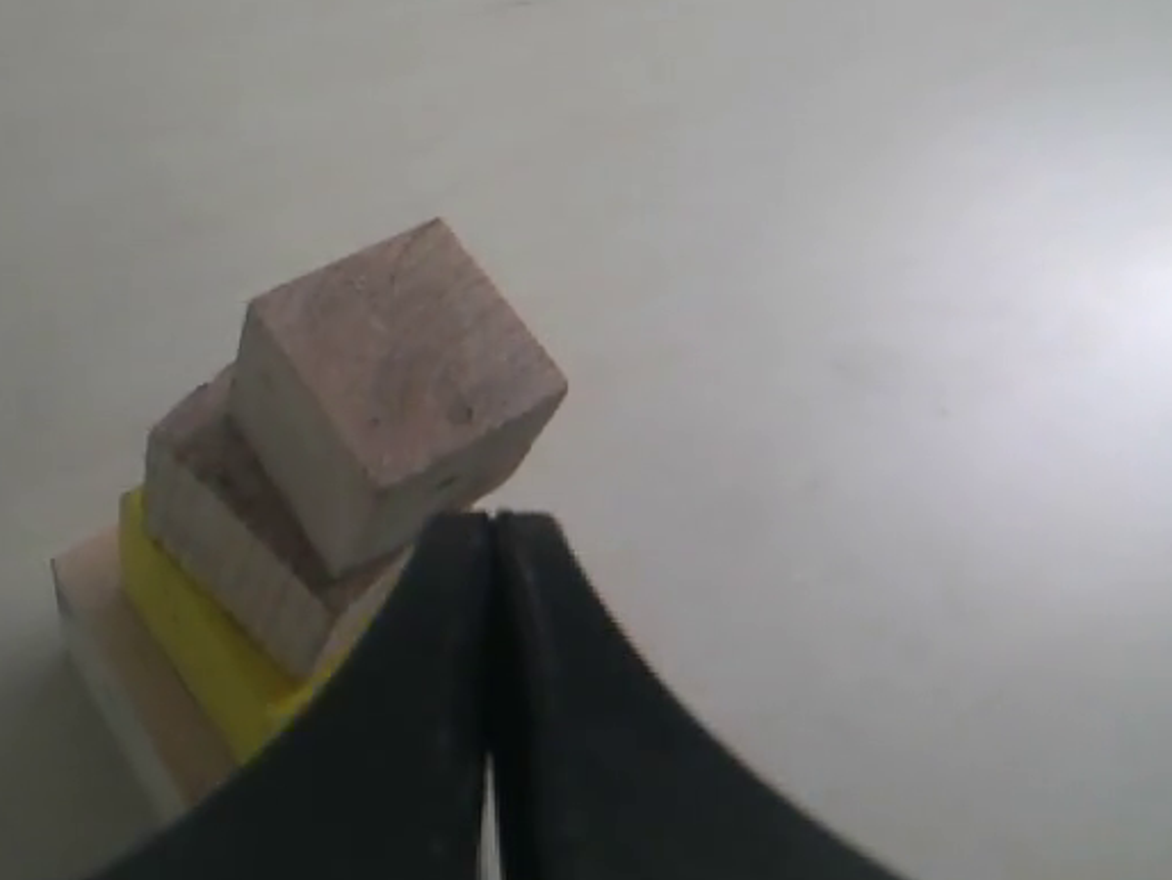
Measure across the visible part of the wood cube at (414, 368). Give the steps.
Physical span ≈ 5.3 cm
Endpoints: (264, 463), (511, 307)
Span in the image = sqrt((511 - 264)^2 + (463 - 307)^2) = 292 px
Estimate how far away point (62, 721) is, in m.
0.347
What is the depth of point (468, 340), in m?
0.184
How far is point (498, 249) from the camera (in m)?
0.492
